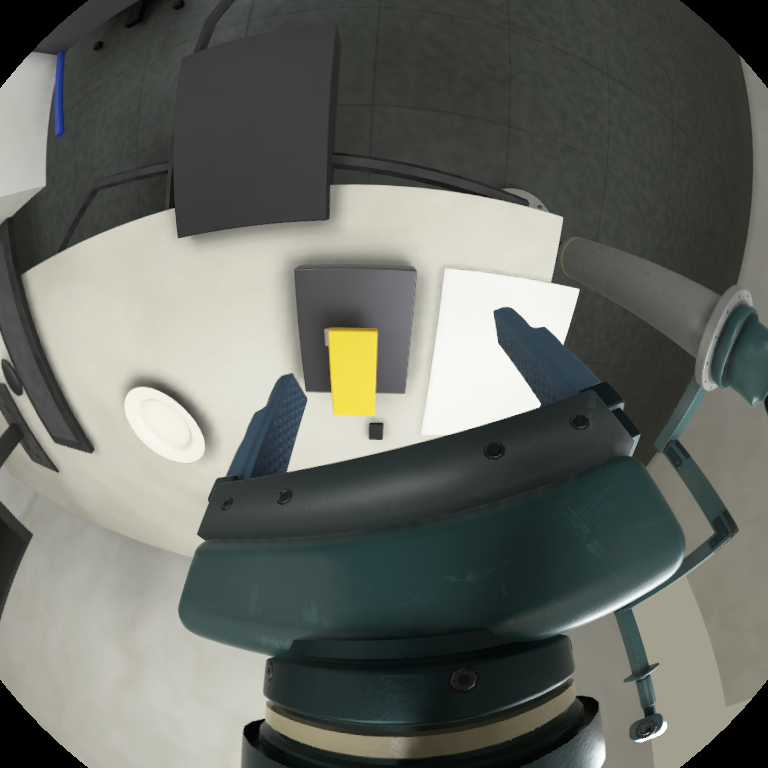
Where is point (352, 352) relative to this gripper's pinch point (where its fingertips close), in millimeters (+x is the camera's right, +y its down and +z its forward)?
(-38, -18, 147)

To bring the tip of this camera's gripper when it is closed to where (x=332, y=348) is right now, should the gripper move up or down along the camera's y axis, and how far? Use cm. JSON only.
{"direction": "up", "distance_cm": 2.2}

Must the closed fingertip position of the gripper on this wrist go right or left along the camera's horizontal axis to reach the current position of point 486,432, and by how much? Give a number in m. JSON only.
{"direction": "right", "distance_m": 0.018}

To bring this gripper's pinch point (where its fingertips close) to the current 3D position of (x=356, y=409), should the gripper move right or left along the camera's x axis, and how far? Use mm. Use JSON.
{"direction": "left", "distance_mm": 38}

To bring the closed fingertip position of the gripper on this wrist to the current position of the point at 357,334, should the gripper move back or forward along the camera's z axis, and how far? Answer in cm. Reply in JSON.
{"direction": "forward", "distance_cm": 13.6}

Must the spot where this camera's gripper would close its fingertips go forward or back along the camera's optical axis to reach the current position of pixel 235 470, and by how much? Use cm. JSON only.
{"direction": "back", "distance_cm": 5.2}

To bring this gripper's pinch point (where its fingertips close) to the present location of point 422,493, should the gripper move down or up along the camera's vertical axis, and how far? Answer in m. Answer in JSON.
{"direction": "down", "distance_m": 0.036}

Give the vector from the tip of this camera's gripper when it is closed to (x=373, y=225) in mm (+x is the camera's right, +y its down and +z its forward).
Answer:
(-17, -157, 133)

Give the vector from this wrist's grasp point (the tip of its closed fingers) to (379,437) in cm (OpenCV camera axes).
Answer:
(-1.2, 9.8, 29.7)

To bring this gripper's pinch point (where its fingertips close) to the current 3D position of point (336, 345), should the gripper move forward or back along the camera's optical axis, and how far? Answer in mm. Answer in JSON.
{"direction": "forward", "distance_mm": 142}

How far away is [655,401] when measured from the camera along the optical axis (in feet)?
4.991

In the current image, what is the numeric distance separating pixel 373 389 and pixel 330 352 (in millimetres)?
65

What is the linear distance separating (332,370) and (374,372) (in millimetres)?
45

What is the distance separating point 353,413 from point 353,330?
106 mm

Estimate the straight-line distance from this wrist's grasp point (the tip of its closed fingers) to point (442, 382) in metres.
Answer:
0.261

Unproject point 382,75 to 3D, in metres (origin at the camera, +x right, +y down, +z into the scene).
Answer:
(-0.005, -1.069, 0.605)

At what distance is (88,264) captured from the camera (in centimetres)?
25.5

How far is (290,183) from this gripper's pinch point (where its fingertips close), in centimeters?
22.4

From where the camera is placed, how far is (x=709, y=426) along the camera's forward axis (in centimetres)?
131.0

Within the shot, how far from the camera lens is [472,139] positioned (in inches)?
29.65
